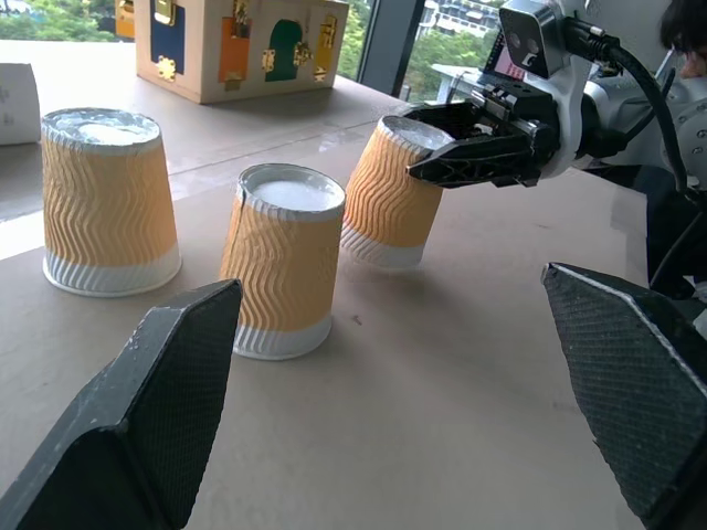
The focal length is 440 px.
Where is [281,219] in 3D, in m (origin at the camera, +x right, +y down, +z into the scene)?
(-0.034, -0.023, 0.200)

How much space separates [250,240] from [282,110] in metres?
0.428

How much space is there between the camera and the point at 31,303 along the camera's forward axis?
0.222 m

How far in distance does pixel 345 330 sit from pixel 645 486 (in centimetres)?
20.2

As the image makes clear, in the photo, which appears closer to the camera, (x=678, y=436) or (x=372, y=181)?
(x=678, y=436)

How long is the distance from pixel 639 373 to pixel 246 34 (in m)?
0.577

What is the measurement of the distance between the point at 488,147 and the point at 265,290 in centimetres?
16.3

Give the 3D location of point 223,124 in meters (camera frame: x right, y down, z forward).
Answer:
(-0.151, -0.166, 0.496)

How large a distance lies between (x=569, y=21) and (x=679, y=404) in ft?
0.874

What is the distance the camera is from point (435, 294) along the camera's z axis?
0.315 m

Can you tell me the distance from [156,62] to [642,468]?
63.1 cm

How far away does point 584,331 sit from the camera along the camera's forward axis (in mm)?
86

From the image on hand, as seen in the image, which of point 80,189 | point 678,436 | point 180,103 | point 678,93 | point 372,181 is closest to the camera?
point 678,436

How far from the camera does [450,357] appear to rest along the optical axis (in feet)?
0.866

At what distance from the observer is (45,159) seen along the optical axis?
0.694ft

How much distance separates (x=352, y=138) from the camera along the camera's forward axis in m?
0.555

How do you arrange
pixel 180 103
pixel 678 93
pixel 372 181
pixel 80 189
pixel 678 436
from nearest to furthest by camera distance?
pixel 678 436 → pixel 80 189 → pixel 372 181 → pixel 678 93 → pixel 180 103

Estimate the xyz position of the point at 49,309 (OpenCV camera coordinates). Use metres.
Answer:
(-0.159, 0.021, 0.222)

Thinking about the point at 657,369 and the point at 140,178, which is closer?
the point at 657,369

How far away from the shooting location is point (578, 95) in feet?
0.912

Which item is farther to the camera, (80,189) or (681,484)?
(80,189)

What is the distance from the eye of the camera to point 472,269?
0.355 meters

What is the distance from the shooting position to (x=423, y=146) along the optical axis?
272mm
